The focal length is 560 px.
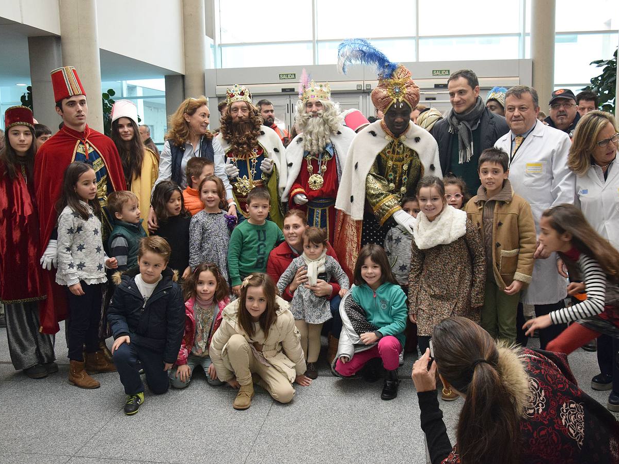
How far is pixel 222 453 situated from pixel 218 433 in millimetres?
216

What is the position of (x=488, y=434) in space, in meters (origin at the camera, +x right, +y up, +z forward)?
(0.48, -0.54, 1.49)

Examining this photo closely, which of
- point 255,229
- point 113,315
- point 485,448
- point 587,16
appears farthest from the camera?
point 587,16

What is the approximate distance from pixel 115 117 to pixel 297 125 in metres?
1.44

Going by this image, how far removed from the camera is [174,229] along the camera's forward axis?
13.3 feet

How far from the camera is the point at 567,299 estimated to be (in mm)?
4661

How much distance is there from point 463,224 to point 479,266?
29cm

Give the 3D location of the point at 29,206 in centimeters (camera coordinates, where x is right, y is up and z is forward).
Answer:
(-184, 17, 369)

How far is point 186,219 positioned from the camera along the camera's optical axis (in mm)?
4084

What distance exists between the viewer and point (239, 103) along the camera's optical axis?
451 cm

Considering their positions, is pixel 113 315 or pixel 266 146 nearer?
pixel 113 315

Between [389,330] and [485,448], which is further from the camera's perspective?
[389,330]

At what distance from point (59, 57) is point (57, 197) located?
4770 mm

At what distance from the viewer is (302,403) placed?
3287 millimetres

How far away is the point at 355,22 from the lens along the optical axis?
471 inches

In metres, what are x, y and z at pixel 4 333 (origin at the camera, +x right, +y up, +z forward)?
(-2.56, -0.85, 4.72)

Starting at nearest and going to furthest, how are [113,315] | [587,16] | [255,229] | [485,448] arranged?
1. [485,448]
2. [113,315]
3. [255,229]
4. [587,16]

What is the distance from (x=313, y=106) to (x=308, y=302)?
1.58 m

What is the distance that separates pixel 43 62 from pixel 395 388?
652 cm

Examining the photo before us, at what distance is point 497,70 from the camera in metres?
10.8

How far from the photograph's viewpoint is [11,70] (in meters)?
11.1

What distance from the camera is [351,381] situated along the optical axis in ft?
11.8

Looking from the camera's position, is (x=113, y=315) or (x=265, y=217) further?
(x=265, y=217)
